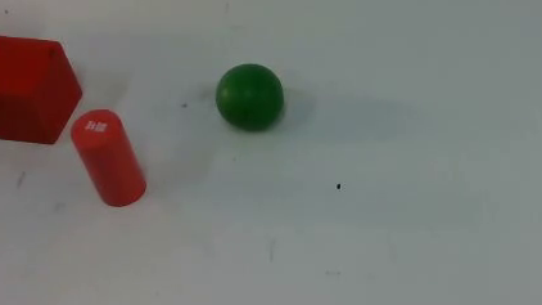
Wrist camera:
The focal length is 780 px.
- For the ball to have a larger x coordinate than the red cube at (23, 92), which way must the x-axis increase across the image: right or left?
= right
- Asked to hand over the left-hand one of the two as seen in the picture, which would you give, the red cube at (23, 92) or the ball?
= the red cube
